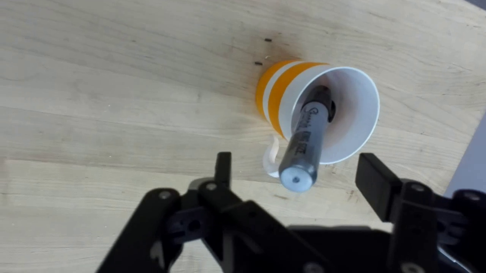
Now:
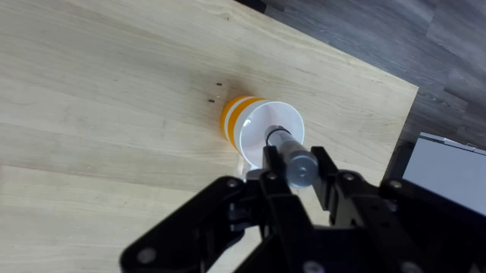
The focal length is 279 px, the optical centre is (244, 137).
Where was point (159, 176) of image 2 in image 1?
[196, 163]
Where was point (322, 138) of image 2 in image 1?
[396, 105]
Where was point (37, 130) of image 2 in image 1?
[40, 113]
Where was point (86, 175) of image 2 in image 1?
[108, 166]
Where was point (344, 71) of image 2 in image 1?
[432, 14]
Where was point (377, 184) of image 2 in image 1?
[458, 159]
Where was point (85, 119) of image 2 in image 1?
[100, 95]
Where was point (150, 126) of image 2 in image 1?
[182, 101]
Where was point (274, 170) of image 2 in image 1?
on the gripper
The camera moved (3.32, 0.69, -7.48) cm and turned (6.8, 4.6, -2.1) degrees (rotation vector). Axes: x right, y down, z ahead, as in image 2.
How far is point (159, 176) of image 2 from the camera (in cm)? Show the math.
In image 1: (196, 163)
Lens distortion: small
Without the rotation = (196, 163) rotated by (-6.8, -4.6, 2.1) degrees = (170, 195)
Parallax in y = 195 − 176 = 19 px
Pixels from centre = 195 − 137 = 58 px
Depth = (focal length × move down − pixels from centre × move ahead) / parallax = (279 × 0.69 − 58 × (-7.48)) / 19 = (192.51 − (-433.84)) / 19 = 626.35 / 19 = 33.0 cm
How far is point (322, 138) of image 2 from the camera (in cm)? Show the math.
In image 1: (396, 105)
Lens distortion: small
Without the rotation = (396, 105) rotated by (-6.8, -4.6, 2.1) degrees = (368, 144)
Parallax in x = 368 − 322 = 46 px
Pixels from centre = 368 − 244 = 124 px
Depth = (focal length × move right − pixels from centre × move ahead) / parallax = (279 × 3.32 − 124 × (-7.48)) / 46 = (926.28 − (-927.52)) / 46 = 1853.8 / 46 = 40.3 cm
